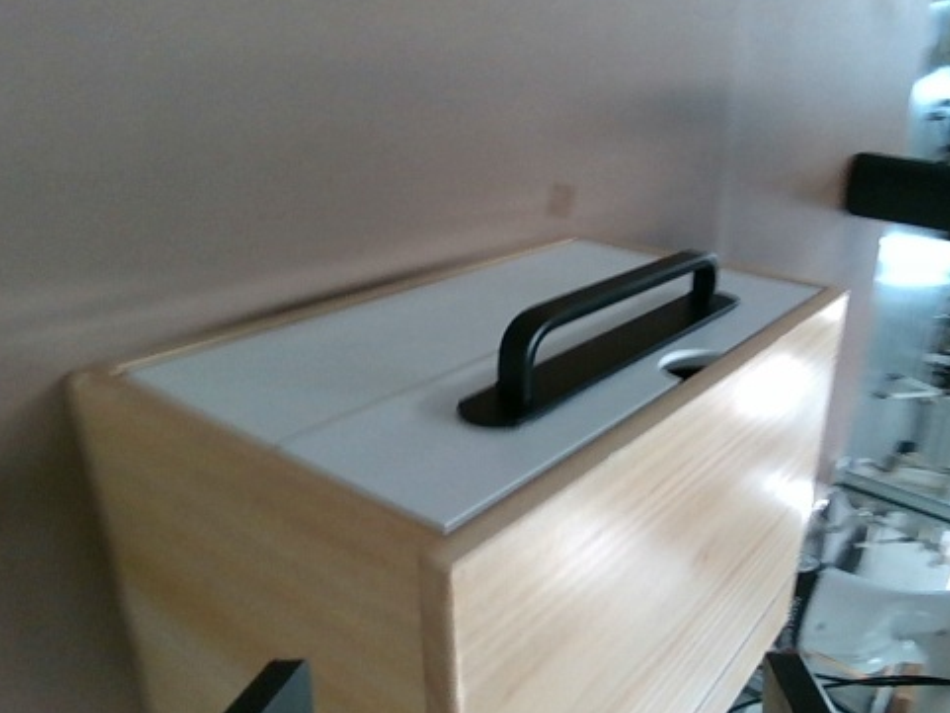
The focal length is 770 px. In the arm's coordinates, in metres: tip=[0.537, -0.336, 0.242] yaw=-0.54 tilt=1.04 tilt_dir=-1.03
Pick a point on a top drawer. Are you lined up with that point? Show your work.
Top drawer: pixel (607, 390)
Spot straight below the gripper: (7, 377)
Gap right in the picture: about 0.143 m
Gap up in the picture: about -0.021 m
Picture right, in the arm's axes = (cos(yaw), sin(yaw)) = (cos(-0.54), sin(-0.54)) = (0.858, -0.514)
Picture up, in the arm's axes = (-sin(yaw), cos(yaw)) = (0.514, 0.858)
Move = gap right * picture right + gap up * picture up = 0.143 * (0.858, -0.514) + (-0.021) * (0.514, 0.858) = (0.112, -0.092) m
New position = tip + move = (0.537, -0.336) + (0.112, -0.092) = (0.649, -0.428) m
Length of the move = sqrt(0.112^2 + (-0.092)^2) = 0.145 m
Lined up (within 0.02 m)? 0.145 >= 0.02, so no
